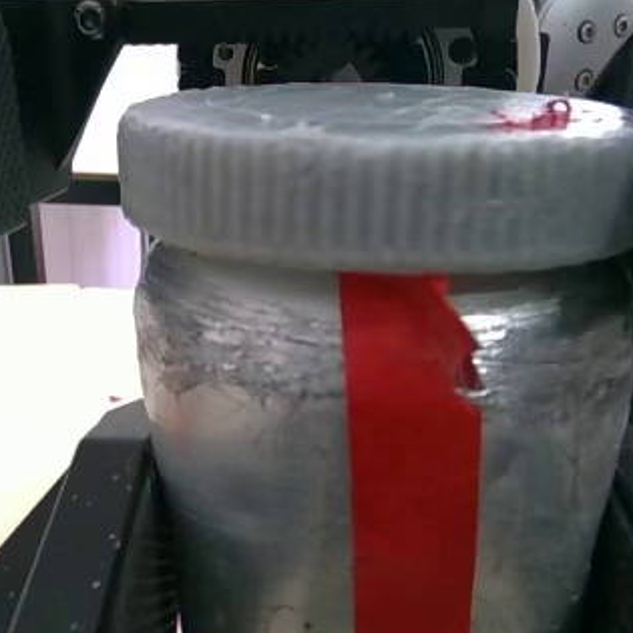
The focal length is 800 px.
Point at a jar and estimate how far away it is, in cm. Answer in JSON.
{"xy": [384, 547], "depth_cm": 6.3}
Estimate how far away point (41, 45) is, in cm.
10.6
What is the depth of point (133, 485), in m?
0.074
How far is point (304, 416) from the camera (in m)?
0.061
